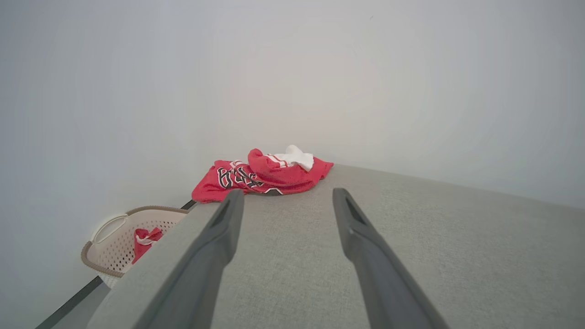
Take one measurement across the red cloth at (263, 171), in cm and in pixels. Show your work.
Real size ≈ 27.3 cm
Endpoints: (202, 179), (333, 164)
Size in the image = √((333 − 202)² + (179 − 164)²) = 132 px
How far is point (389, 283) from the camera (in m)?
0.06
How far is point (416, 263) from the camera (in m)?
0.27
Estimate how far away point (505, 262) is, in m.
0.27
